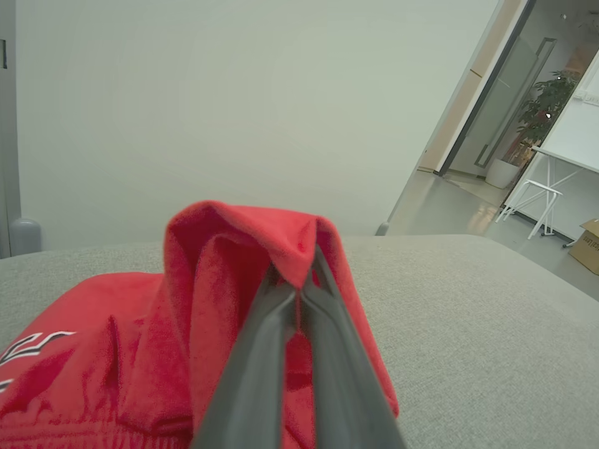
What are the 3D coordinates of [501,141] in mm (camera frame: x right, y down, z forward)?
(2818, -1155, 4344)

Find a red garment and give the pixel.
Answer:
(237, 262)

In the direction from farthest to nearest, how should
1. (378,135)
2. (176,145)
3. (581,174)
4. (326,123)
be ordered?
(581,174), (378,135), (326,123), (176,145)

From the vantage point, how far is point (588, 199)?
2.661m

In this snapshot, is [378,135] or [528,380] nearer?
[528,380]

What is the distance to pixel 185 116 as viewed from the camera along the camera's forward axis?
521 millimetres

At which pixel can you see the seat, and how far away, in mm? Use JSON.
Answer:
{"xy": [511, 325], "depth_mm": 427}

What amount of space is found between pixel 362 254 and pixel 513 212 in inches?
134.05

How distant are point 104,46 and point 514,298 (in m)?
0.738

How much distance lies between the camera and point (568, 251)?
2.524 meters

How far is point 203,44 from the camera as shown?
1.569 feet

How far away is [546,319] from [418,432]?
0.387 metres

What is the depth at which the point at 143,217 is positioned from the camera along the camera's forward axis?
1.890 feet

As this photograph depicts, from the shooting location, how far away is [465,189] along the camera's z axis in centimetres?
369.1

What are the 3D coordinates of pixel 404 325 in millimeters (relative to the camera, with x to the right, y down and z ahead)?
(115, 111, 341)

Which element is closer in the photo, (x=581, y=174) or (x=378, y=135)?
(x=378, y=135)

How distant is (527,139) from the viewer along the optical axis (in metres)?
4.169

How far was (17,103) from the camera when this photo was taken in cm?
38.9

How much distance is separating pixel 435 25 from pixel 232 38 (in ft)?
1.653
